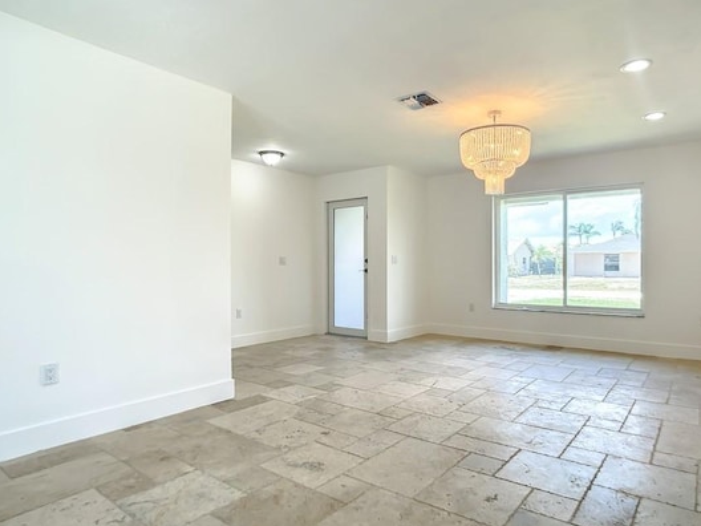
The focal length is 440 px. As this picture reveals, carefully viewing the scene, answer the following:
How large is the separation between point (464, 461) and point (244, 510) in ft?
3.82

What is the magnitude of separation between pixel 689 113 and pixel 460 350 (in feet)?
11.0

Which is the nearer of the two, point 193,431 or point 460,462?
point 460,462

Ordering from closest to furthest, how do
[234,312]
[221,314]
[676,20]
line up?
[676,20], [221,314], [234,312]

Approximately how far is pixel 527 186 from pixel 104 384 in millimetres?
5351

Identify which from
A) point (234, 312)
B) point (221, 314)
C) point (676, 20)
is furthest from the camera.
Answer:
point (234, 312)

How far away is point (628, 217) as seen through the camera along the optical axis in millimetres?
5299

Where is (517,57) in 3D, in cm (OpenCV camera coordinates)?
(108, -133, 282)

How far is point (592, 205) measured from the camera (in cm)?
557

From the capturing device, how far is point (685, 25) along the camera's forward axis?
2425 millimetres

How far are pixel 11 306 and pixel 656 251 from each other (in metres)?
6.03

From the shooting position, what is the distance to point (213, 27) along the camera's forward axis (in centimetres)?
251

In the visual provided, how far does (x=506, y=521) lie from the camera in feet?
6.03

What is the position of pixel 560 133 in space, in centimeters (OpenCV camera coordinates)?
(217, -133, 449)

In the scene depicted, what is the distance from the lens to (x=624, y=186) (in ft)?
17.2

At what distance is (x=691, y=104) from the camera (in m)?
3.65

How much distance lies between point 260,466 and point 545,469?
1.49 m

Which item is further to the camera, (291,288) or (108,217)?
(291,288)

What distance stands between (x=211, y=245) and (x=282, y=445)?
1.60 metres

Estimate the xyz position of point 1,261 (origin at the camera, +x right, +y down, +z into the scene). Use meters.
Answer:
(-1.89, -0.01, 2.44)

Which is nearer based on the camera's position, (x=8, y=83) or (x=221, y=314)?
(x=8, y=83)

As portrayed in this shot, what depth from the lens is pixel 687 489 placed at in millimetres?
2088

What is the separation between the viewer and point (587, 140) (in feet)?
15.6
